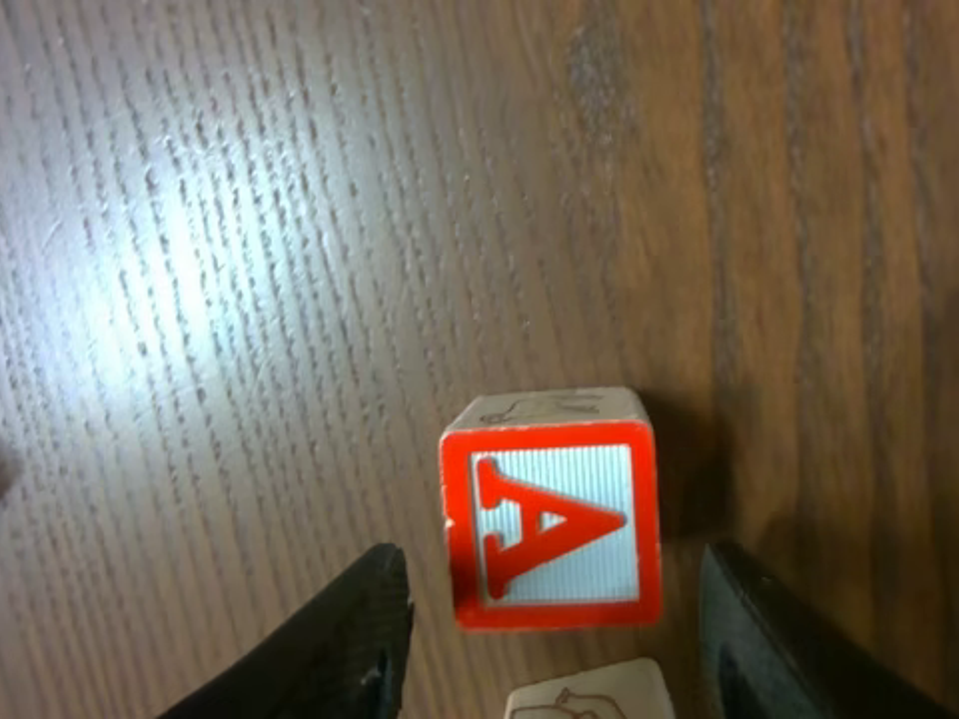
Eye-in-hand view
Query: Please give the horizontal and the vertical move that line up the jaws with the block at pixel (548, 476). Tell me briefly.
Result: Approximately 0.1 cm right and 2.1 cm up.
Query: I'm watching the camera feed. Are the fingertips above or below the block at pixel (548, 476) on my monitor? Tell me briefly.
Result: In the picture, the fingertips are below the block at pixel (548, 476).
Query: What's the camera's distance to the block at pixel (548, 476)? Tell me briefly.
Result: 8.5 cm, roughly.
